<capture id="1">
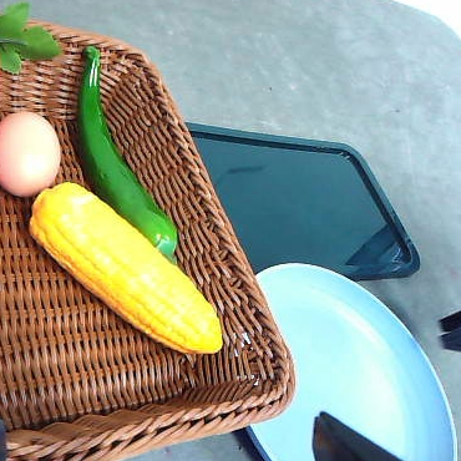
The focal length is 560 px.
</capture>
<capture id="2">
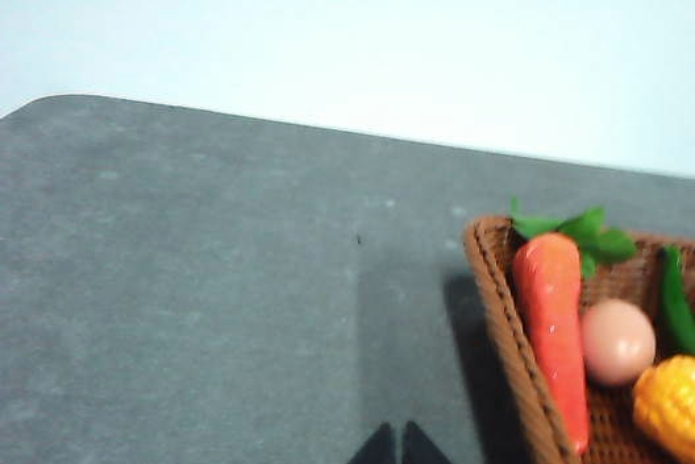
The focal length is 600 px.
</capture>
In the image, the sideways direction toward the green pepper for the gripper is right.
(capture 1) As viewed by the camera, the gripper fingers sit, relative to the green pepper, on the right.
